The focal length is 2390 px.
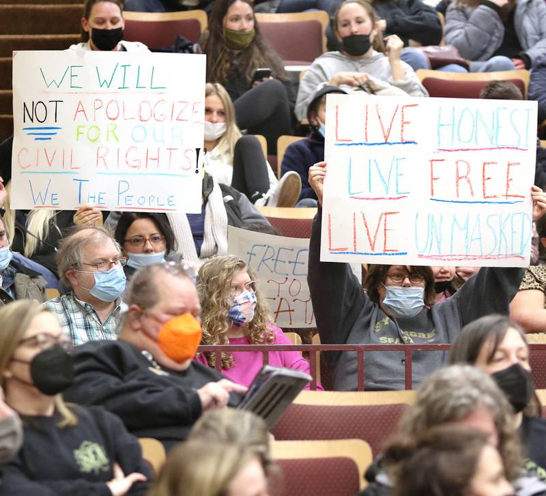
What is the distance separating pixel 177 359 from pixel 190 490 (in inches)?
93.6

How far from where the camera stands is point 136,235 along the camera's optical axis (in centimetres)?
1055

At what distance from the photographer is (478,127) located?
31.4ft

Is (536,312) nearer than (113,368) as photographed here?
No

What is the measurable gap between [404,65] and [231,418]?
10.7 meters

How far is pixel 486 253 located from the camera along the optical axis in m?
9.45

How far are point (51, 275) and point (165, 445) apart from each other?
4.58 metres

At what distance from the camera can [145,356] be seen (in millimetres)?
7055

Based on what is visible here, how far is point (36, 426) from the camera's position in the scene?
237 inches

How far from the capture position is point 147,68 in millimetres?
10758

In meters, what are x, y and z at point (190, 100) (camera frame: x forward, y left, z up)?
(10.75, 0.37, 0.66)

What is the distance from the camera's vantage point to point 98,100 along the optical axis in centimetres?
1077

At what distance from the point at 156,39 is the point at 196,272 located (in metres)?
7.38

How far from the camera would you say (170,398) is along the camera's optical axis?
21.9ft

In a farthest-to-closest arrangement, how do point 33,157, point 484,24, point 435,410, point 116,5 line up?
point 484,24
point 116,5
point 33,157
point 435,410

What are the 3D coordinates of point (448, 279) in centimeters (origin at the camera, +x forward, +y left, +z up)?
(1055, -77, -14)

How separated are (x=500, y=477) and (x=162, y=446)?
1.67 meters

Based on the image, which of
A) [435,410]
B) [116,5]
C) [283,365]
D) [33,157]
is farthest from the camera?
[116,5]

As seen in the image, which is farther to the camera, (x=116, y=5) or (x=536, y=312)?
(x=116, y=5)

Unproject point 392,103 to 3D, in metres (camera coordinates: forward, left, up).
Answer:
(9.52, -0.48, 0.58)

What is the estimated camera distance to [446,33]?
19.2 meters

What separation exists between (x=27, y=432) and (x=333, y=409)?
189 centimetres

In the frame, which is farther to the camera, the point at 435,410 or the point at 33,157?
the point at 33,157
